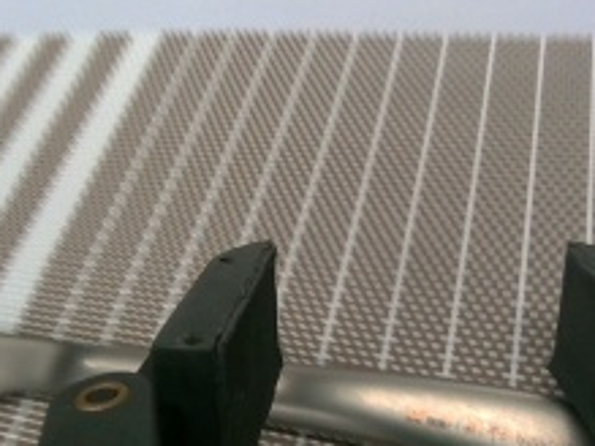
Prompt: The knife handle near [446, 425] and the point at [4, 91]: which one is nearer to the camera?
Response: The nearer one is the knife handle near [446, 425].

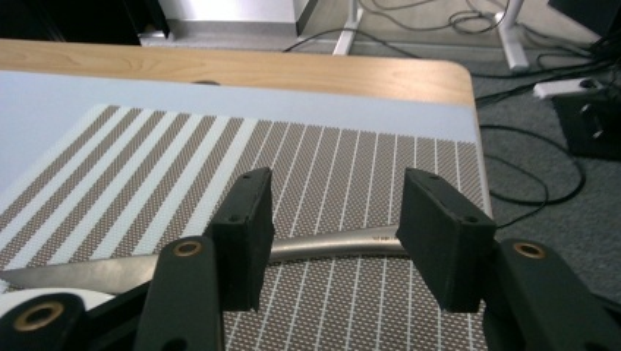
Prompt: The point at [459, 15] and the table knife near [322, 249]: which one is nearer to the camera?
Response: The nearer one is the table knife near [322, 249].

